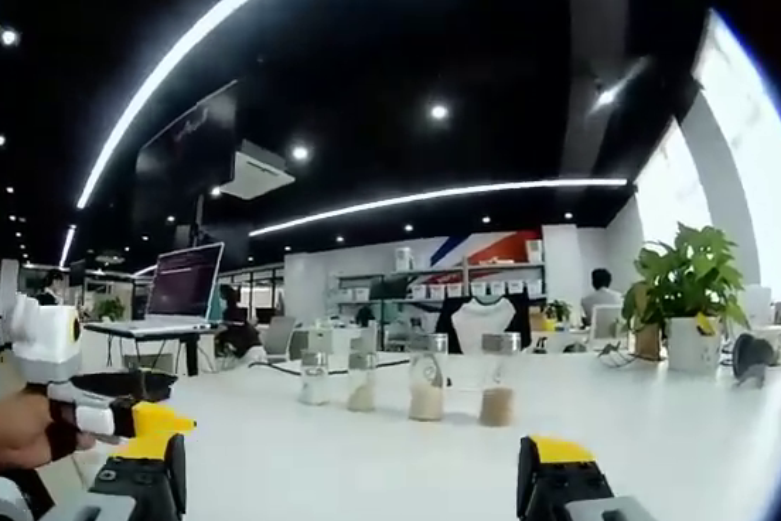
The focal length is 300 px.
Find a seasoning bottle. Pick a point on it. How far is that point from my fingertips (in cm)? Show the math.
Where the fingertips would meet: at (376, 429), depth ≈ 12.8 cm
Seasoning bottle: at (426, 347), depth ≈ 39.4 cm
Forward = object depth - fingertip depth = 39.4 - 12.8 = 26.6 cm
Right of the fingertips ≈ 8.9 cm
Down from the fingertips ≈ 0.0 cm
Straight-line distance = sqrt(forward^2 + right^2 + down^2) = sqrt(26.6^2 + 8.9^2 + 0.0^2) = 28.0 cm
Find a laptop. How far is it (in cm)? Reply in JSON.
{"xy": [183, 285], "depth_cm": 83.0}
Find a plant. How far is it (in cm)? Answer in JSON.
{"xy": [558, 309], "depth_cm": 261.0}
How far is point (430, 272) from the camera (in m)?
5.349
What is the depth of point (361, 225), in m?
5.722
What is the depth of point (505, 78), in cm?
182.7
